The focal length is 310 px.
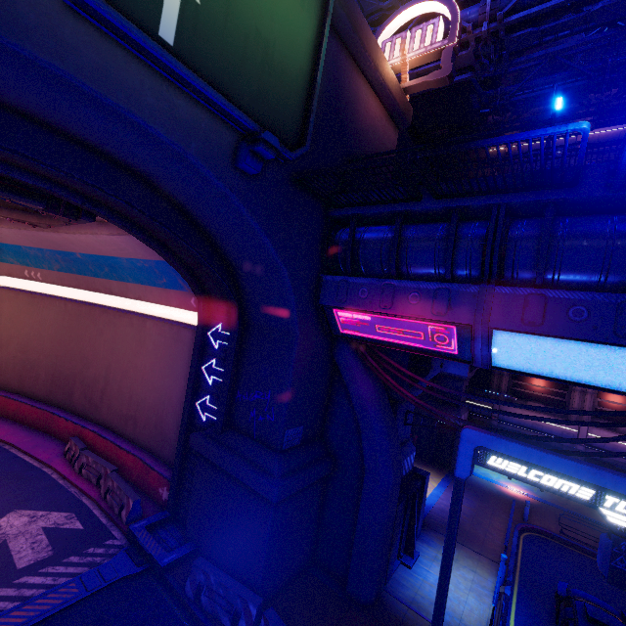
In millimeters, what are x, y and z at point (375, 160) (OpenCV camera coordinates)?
(1377, -3371, 6938)

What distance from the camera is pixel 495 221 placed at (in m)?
7.46

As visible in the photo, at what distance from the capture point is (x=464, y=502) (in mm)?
17625

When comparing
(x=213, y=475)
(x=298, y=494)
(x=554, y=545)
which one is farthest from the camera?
(x=554, y=545)

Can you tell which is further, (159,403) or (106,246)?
(159,403)

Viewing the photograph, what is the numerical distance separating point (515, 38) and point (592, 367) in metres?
13.8

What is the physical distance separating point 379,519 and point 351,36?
15416 mm

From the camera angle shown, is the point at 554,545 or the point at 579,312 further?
the point at 554,545

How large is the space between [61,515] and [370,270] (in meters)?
14.9

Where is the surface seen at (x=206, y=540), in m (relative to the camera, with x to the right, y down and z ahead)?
(-3.68, 7.88, 10.85)

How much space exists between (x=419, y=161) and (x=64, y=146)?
2412 cm

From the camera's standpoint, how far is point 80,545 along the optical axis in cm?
1087

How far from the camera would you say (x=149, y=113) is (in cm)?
571

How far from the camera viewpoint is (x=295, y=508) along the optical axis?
33.8 feet

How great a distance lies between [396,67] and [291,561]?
19589mm

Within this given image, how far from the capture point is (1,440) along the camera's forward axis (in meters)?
16.4

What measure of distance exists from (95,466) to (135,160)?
548 inches

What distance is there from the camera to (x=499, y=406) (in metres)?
23.7

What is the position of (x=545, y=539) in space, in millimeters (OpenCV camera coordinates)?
(11643, 11349, 15688)

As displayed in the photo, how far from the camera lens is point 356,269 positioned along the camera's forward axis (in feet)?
33.6

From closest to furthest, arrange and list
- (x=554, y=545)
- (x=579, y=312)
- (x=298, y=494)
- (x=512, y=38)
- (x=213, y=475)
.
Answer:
(x=579, y=312) < (x=298, y=494) < (x=213, y=475) < (x=512, y=38) < (x=554, y=545)

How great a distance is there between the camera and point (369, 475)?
10.3 meters
